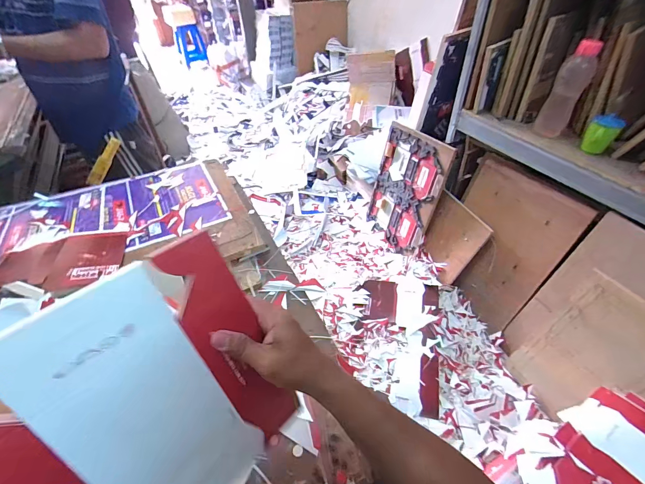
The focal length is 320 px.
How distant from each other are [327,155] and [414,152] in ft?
2.902

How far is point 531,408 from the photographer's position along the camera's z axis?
3.796ft

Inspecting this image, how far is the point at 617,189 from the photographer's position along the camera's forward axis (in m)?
0.927

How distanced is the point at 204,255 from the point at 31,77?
1.208m

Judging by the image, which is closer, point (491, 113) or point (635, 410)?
point (635, 410)

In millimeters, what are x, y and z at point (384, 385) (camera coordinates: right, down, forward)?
(237, 542, 1201)

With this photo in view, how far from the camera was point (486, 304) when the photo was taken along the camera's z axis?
1.363m

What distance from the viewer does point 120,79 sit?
1.060 meters

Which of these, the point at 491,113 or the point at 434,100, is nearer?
the point at 491,113

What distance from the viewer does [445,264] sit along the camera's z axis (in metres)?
1.436

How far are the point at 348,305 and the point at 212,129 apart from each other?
200.5cm

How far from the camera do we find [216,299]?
1.047 ft

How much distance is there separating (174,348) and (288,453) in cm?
28.2

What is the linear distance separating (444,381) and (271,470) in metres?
0.948

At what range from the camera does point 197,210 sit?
793 millimetres

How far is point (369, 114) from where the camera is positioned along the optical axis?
2276mm

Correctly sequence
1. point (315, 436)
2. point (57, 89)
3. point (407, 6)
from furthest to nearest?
point (407, 6) > point (57, 89) > point (315, 436)

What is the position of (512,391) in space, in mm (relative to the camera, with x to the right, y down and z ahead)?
(720, 565, 1199)

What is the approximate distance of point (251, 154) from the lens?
241.9 cm

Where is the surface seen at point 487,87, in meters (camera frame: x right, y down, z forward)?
(0.593, -0.555, 1.138)

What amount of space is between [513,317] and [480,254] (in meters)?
0.279

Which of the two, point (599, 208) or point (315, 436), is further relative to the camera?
point (599, 208)

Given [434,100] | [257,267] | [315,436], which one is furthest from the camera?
[434,100]
